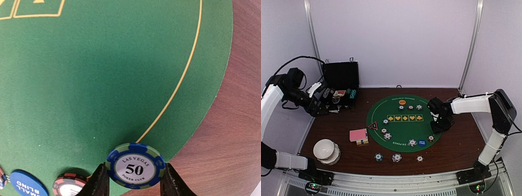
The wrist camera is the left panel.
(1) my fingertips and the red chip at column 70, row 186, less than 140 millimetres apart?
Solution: Yes.
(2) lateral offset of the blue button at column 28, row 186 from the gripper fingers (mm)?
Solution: 107 millimetres to the left.
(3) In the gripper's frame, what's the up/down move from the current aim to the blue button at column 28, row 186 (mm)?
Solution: 32 millimetres down.
